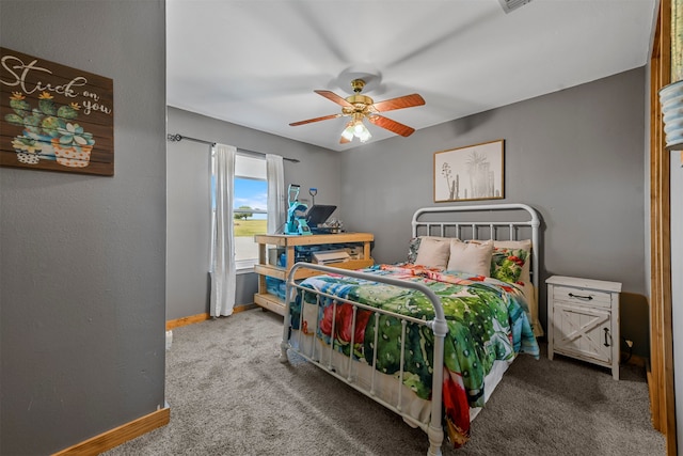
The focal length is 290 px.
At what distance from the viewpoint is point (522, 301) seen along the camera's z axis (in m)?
2.22

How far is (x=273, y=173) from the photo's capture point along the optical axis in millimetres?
3826

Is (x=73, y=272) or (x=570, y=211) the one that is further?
(x=570, y=211)

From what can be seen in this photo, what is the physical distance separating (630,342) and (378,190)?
9.82 ft

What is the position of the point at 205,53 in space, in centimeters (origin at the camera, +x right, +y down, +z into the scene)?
(-100, -128, 210)

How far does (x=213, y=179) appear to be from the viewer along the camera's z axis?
3350mm

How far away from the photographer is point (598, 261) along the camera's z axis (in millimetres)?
2443

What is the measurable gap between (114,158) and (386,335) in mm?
1687

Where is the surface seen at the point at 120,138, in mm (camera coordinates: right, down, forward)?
(-1110, -449, 1429)

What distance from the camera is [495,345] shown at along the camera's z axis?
5.50 feet

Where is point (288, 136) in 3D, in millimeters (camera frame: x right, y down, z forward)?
(-741, -1288, 4000)

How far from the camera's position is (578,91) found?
254 cm

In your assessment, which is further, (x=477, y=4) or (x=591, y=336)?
(x=591, y=336)

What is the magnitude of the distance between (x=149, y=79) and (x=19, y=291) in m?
1.15

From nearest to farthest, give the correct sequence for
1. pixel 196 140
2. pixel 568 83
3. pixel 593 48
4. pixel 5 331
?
pixel 5 331 < pixel 593 48 < pixel 568 83 < pixel 196 140

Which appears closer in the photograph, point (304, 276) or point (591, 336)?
point (591, 336)

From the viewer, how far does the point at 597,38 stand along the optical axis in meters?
1.92

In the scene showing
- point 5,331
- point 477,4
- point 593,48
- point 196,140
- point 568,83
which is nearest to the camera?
point 5,331

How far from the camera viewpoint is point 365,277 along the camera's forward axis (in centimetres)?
157

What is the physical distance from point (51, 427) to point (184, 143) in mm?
2680

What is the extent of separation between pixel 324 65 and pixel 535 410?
276 cm

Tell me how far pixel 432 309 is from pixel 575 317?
1490 millimetres

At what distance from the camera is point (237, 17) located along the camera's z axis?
174 cm
